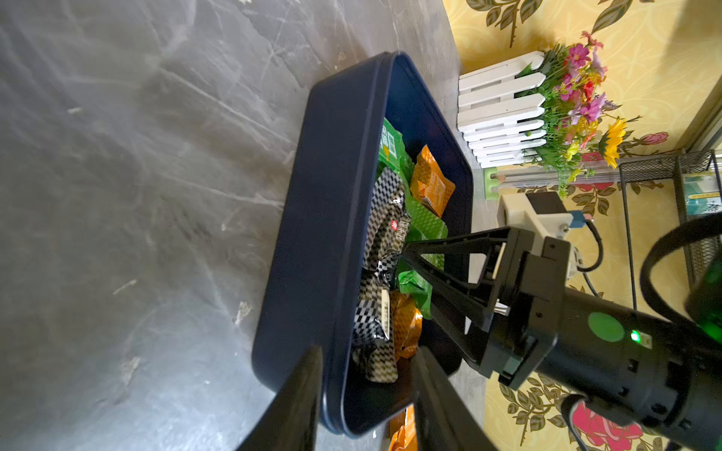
- From the jaws, how far left or right is the green packet seen at (x=395, y=157)? (Unit: cm)
- From here, 2.5 centimeters to the right.
- From the jaws, how far left or right is the orange packet seen at (x=432, y=188)? (Unit: cm)
- From here, 6.5 centimeters to the right.
- How far ahead of the fingertips is the orange packet seen at (x=432, y=188), measured along the gripper's pointing direction? (Unit: cm)
- The orange packet seen at (x=432, y=188) is 15.9 centimeters ahead.
